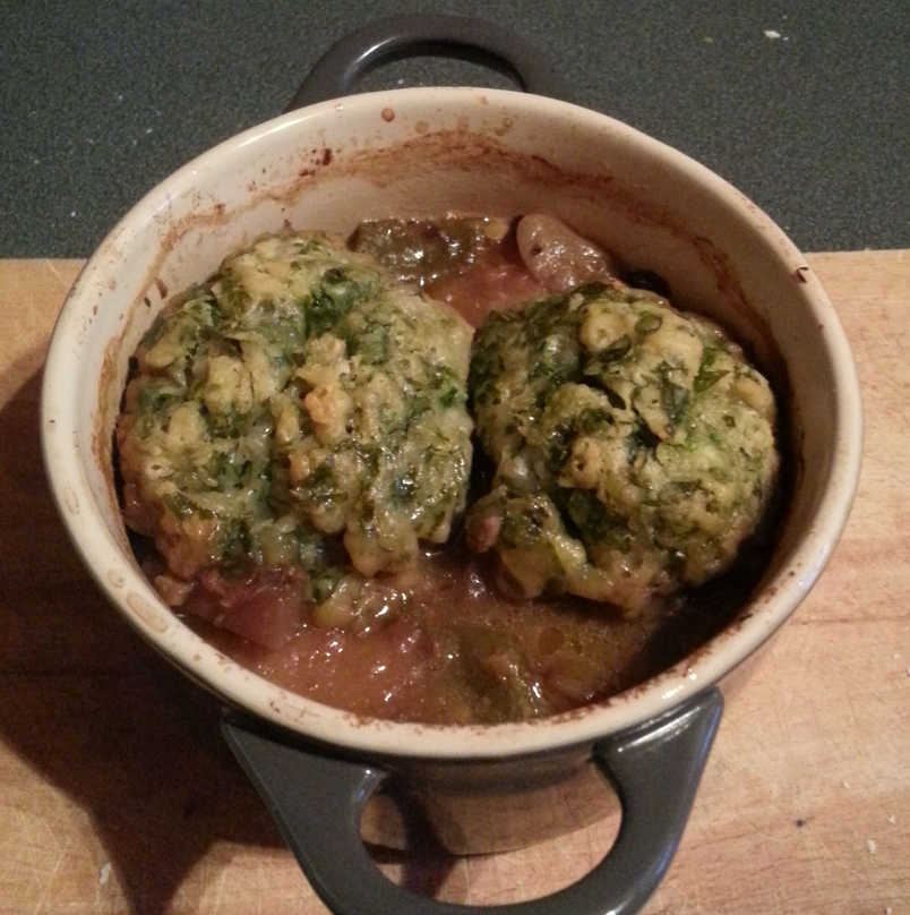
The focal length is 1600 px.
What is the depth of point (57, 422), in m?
0.257
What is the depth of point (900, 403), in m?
0.340
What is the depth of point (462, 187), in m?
0.323
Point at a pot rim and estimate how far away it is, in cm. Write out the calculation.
Pixel: (409, 733)
Opposite edges: (46, 438), (839, 529)
Apparent size = √((839 − 46)² + (529 − 438)²) = 798 px
Real size ≈ 12.3 cm
Depth = focal length × real size ÷ apparent size = 1600 × 12.3 ÷ 798 = 24.7 cm
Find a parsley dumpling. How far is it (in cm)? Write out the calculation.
Pixel: (297, 420)
Opposite edges: (137, 529), (453, 311)
Apparent size = √((453 − 137)² + (529 − 311)²) = 384 px
Real size ≈ 6.5 cm
Depth = focal length × real size ÷ apparent size = 1600 × 6.5 ÷ 384 = 27.1 cm
